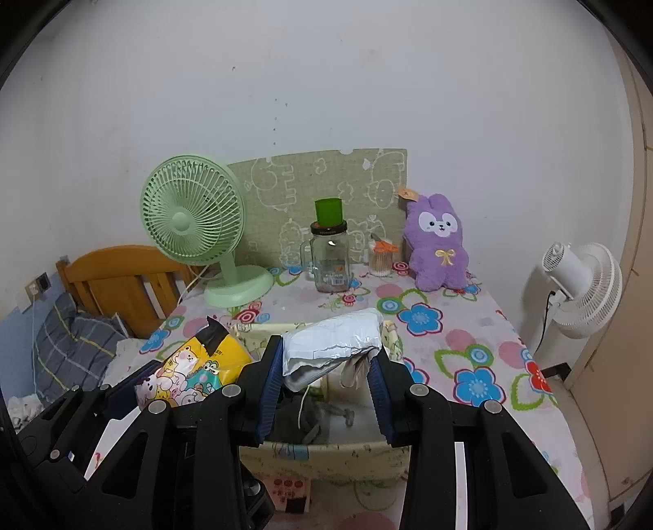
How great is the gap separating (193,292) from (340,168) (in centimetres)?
47.1

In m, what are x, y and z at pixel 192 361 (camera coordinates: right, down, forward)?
(-0.074, 0.046, 0.121)

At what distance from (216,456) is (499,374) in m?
0.377

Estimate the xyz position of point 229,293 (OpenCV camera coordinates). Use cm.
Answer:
(-20.8, 3.1, 52.2)

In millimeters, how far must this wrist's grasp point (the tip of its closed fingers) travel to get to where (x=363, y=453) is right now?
95

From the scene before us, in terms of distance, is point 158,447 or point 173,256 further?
point 173,256

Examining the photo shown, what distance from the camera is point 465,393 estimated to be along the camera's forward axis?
27.0 centimetres

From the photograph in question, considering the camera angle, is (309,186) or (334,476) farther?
(309,186)

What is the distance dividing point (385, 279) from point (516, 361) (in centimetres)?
33.1

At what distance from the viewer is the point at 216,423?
0.060 m

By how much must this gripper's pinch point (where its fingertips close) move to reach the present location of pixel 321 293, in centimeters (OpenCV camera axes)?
(-0.8, -0.7, 39.8)

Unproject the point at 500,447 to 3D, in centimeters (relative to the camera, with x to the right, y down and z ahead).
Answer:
(5.0, 4.8, 4.6)

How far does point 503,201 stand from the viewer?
524mm

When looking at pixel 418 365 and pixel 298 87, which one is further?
pixel 298 87

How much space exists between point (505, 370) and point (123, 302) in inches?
45.41

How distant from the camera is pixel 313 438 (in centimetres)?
23.0

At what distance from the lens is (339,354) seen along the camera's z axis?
0.326 feet

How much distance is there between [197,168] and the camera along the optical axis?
0.342m

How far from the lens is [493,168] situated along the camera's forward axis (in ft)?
1.599

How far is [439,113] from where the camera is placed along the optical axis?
44.5cm

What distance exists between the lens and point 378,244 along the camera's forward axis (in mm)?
529

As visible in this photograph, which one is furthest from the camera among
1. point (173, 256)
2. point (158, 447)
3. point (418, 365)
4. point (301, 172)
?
point (301, 172)

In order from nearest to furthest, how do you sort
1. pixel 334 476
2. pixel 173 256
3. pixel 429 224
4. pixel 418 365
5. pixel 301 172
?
1. pixel 334 476
2. pixel 418 365
3. pixel 173 256
4. pixel 429 224
5. pixel 301 172

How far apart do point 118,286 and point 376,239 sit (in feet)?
3.011

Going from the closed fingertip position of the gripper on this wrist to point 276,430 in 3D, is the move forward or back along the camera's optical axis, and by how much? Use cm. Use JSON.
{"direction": "forward", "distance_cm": 8.3}

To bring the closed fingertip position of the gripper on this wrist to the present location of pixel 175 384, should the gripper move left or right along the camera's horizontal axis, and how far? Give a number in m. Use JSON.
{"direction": "left", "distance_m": 0.083}

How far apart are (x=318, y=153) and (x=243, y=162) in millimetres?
181
